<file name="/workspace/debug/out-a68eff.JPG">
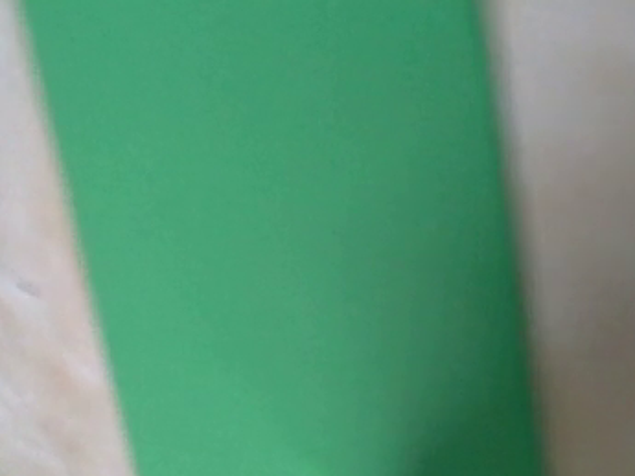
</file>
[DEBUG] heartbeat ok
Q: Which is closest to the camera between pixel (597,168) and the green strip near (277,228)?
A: pixel (597,168)
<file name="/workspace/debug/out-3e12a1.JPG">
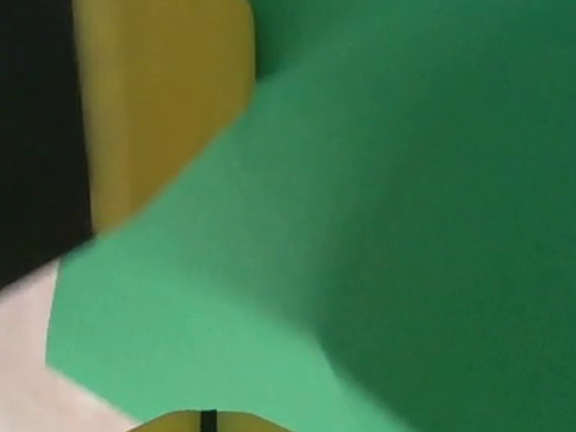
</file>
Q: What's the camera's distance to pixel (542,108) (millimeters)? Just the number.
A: 88
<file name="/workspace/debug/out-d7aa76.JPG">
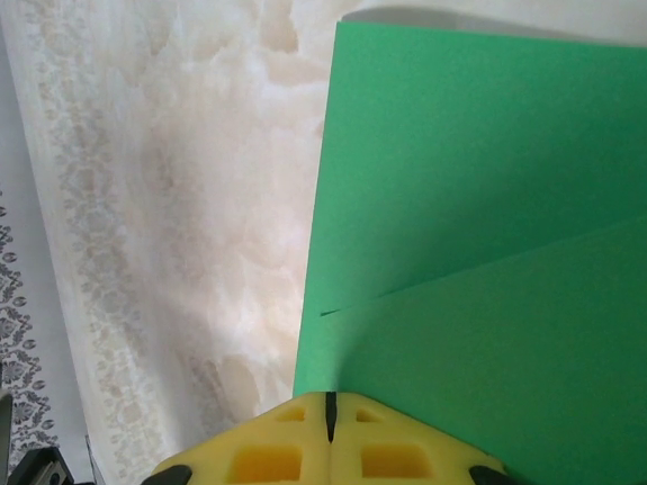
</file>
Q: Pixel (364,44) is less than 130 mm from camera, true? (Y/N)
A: Y
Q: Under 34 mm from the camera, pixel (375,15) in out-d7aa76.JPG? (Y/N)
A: N
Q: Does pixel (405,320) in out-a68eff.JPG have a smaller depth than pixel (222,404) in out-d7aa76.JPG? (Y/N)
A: Y
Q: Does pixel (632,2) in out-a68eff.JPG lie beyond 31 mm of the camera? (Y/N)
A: Y
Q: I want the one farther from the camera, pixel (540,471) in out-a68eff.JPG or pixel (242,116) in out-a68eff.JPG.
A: pixel (242,116) in out-a68eff.JPG
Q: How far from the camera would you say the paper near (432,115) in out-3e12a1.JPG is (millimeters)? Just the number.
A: 93
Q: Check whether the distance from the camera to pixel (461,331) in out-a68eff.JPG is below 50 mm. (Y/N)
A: N
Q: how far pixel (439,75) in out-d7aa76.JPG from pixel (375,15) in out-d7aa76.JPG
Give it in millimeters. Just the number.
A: 17
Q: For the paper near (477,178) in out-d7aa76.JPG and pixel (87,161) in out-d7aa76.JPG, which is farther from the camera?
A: pixel (87,161) in out-d7aa76.JPG
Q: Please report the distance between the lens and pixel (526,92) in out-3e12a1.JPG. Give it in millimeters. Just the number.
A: 88
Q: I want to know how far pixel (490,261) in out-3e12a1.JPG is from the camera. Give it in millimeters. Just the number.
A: 96
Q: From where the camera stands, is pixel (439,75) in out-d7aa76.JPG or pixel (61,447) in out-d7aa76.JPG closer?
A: pixel (439,75) in out-d7aa76.JPG
